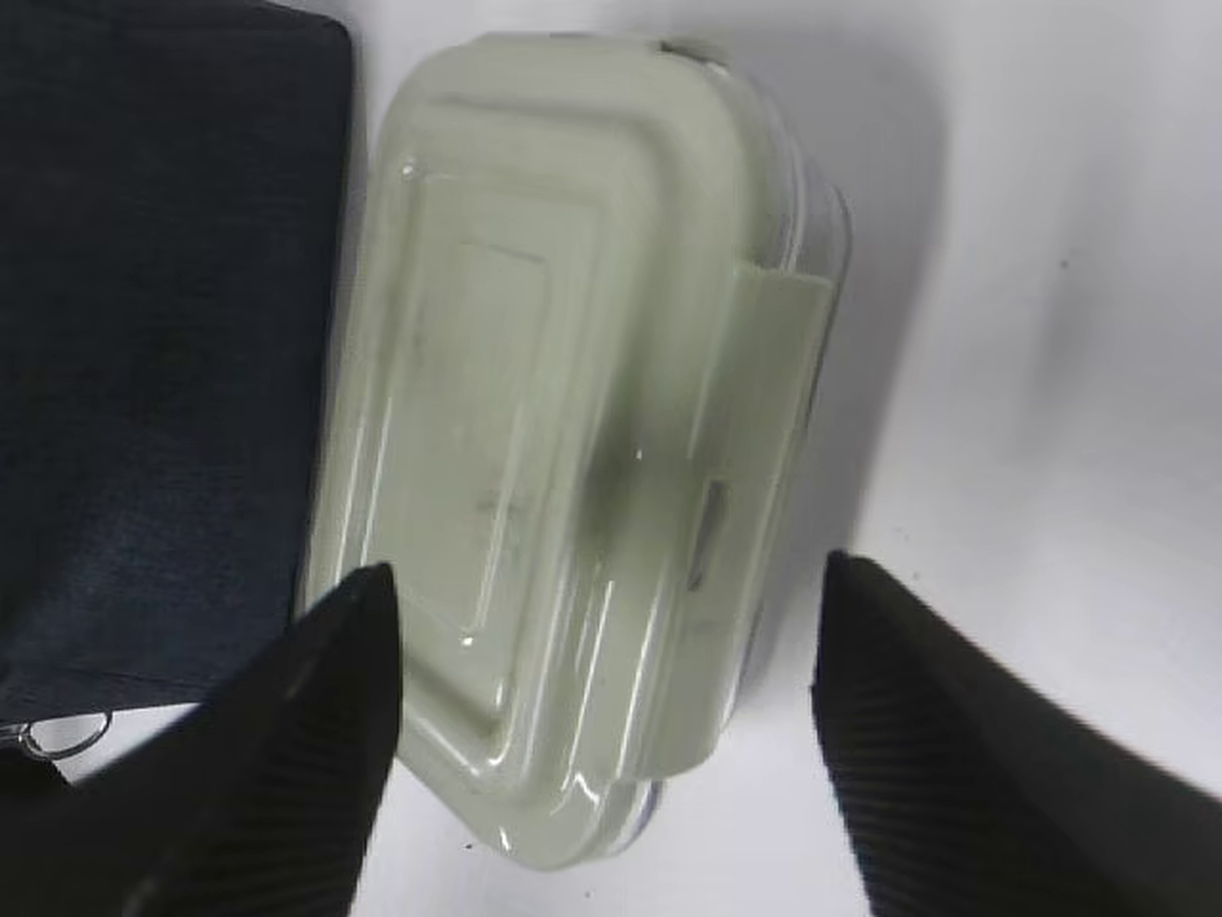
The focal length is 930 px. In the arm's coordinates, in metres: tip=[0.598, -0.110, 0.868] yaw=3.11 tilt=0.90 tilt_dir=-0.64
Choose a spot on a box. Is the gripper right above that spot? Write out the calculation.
Box: pixel (554, 421)
Spot straight below the gripper: (918, 565)
Gap right in the picture ≈ -0.036 m
Gap up in the picture ≈ 0.027 m
Picture right, in the arm's axes = (cos(yaw), sin(yaw)) = (cos(3.11), sin(3.11)) = (-1.000, 0.032)
Picture up, in the arm's axes = (-sin(yaw), cos(yaw)) = (-0.032, -1.000)
Move = gap right * picture right + gap up * picture up = -0.036 * (-1.000, 0.032) + 0.027 * (-0.032, -1.000) = (0.035, -0.028) m
Target = tip + move = (0.598, -0.110) + (0.035, -0.028) = (0.633, -0.138) m
Distance to move = sqrt(0.035^2 + (-0.028)^2) = 0.045 m
Lined up (within 0.02 m)? 0.045 >= 0.02, so no
